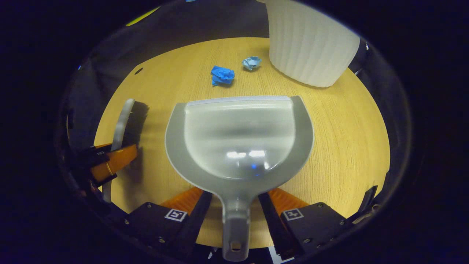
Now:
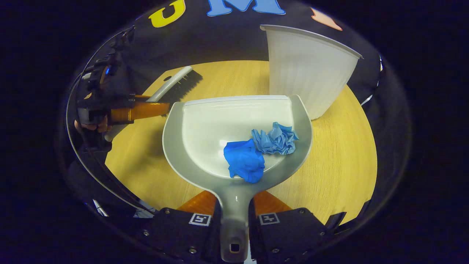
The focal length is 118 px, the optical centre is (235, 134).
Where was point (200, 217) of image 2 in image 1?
on the gripper
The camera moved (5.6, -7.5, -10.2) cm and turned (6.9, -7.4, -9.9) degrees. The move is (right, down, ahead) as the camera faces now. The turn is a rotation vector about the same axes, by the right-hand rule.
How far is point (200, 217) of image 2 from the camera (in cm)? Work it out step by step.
Match in image 1: it moves with the camera, so can't triangulate
Depth by eye ≈ 6.7 cm
